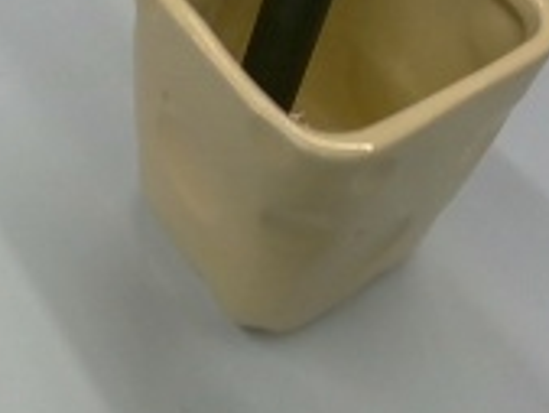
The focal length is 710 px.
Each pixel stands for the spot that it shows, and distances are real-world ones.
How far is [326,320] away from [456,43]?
9.8 centimetres

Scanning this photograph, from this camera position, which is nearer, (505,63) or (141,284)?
(505,63)

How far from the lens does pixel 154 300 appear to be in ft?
0.767

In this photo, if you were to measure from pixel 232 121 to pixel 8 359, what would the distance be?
119mm

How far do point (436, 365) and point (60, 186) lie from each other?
0.142 m

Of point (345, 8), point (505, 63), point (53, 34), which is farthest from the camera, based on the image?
point (53, 34)

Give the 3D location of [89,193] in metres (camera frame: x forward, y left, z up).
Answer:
(0.250, 0.067, 0.005)

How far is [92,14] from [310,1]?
0.140 m

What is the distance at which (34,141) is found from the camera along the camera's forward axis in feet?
0.846

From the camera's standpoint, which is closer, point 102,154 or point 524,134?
point 102,154

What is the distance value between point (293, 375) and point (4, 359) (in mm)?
91

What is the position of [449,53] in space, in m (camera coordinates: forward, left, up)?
(0.199, -0.047, 0.042)

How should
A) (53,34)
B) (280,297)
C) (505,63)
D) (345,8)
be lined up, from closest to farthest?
(505,63)
(280,297)
(345,8)
(53,34)

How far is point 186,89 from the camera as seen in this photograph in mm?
164

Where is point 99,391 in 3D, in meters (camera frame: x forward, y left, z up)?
(0.216, 0.054, -0.057)

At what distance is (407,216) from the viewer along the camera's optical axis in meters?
0.200

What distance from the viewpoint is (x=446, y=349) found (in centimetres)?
24.1

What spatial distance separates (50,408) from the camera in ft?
0.693

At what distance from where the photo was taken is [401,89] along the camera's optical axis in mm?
222

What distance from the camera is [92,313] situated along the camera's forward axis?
0.749 ft

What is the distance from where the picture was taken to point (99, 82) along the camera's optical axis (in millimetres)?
277

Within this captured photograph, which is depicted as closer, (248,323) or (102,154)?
(248,323)

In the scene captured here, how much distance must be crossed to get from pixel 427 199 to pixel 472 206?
0.260ft
